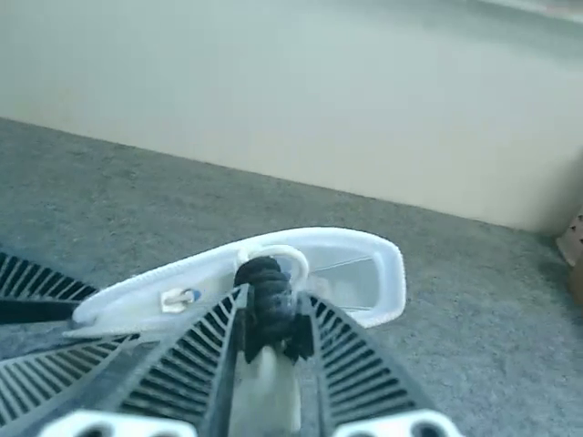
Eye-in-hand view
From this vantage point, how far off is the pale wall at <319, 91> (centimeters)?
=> 48.8 centimetres
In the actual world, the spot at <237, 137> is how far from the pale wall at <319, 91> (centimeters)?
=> 11.8 centimetres
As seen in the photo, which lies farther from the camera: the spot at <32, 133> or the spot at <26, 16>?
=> The spot at <32, 133>
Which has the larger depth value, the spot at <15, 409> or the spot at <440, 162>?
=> The spot at <440, 162>
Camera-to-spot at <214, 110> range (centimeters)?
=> 50.3 centimetres
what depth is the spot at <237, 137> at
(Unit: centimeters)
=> 52.1 centimetres
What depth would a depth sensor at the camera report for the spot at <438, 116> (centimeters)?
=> 50.3 centimetres
